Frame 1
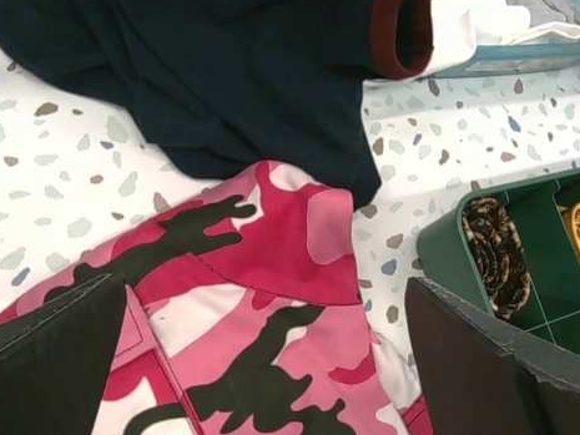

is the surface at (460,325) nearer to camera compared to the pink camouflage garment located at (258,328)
Yes
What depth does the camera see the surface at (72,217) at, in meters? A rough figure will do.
0.38 m
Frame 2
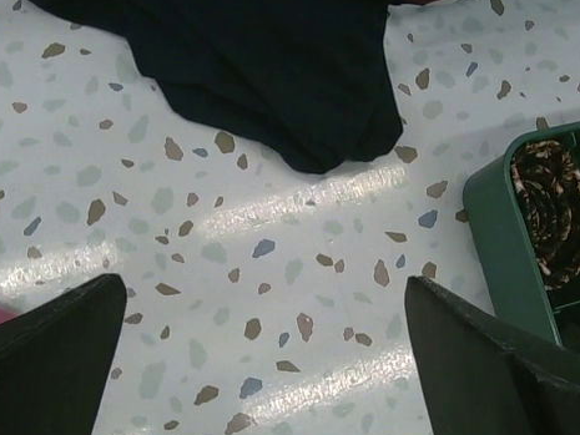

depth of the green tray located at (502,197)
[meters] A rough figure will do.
0.33 m
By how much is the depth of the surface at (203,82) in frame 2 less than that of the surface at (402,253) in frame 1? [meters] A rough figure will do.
0.11 m
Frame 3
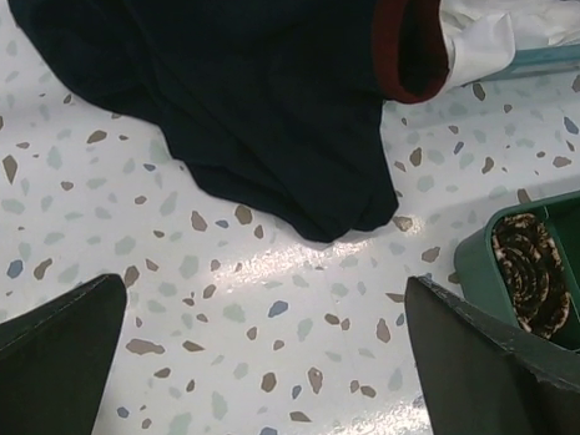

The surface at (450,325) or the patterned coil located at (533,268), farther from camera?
The patterned coil located at (533,268)
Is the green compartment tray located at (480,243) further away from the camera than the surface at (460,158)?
No
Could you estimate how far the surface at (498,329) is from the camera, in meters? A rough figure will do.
0.10 m
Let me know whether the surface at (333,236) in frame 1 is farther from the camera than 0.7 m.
No
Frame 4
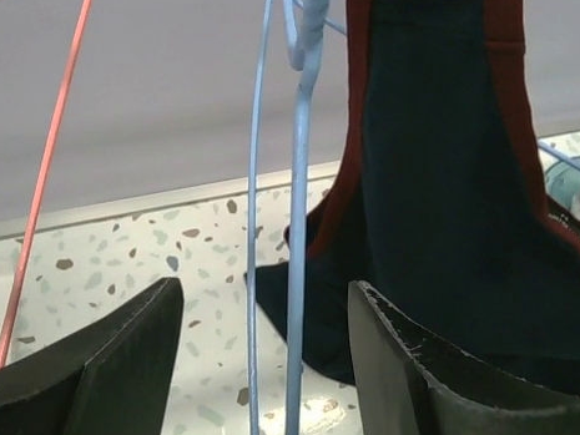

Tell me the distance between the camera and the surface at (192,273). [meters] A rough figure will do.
0.57 m
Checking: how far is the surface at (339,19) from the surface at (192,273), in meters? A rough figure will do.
0.32 m
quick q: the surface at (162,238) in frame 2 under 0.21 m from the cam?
No
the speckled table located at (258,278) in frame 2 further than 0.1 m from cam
Yes
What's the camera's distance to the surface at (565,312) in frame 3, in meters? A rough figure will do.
0.37 m
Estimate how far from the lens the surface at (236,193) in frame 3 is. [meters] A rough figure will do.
0.43 m
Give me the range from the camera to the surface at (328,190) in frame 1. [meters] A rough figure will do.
0.37 m
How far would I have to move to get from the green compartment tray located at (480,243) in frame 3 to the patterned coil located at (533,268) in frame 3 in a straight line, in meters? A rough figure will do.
0.06 m
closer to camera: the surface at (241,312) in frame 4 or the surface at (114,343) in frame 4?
The surface at (114,343) in frame 4
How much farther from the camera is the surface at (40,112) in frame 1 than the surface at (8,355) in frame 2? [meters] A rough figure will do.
0.31 m
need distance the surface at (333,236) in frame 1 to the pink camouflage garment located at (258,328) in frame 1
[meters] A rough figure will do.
0.09 m
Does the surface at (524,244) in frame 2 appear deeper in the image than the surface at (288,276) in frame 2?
No
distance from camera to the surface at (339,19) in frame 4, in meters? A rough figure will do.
0.45 m
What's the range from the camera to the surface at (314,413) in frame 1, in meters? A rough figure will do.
0.36 m
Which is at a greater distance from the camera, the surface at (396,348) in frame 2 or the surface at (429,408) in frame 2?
The surface at (396,348) in frame 2
